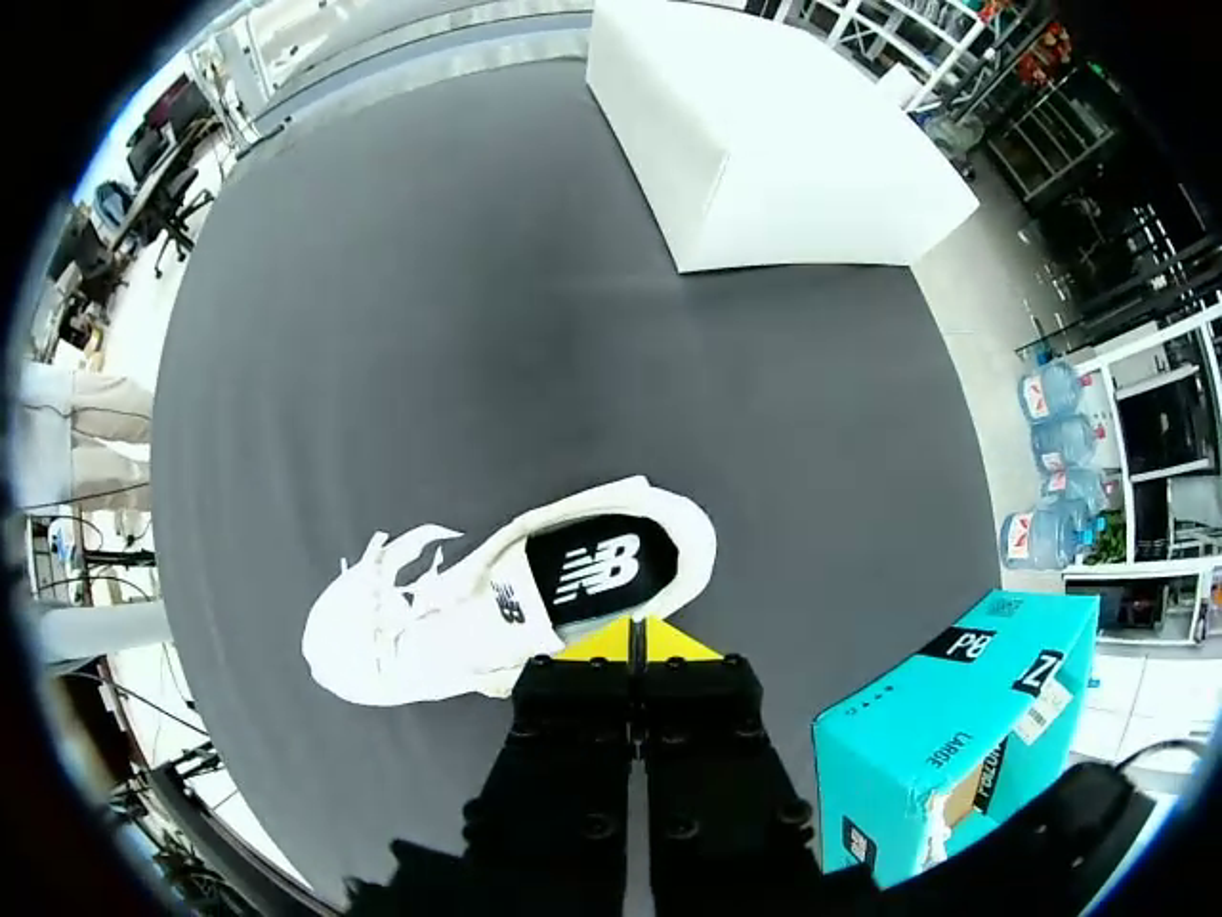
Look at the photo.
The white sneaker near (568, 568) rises 0.100 m from the table.
